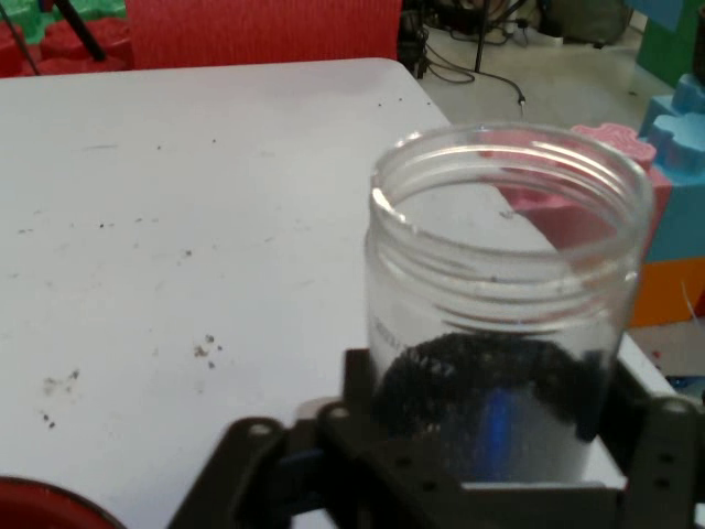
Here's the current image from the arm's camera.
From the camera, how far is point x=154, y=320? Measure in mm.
Estimated at 379 millimetres.
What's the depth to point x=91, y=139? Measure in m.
0.554 metres or so.
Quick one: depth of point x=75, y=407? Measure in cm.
About 32.7 centimetres from the camera.
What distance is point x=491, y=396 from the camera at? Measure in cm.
Its depth is about 14.1 centimetres.
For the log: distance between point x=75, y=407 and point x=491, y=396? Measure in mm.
Close to 252 millimetres.
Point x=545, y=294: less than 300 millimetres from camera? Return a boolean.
true
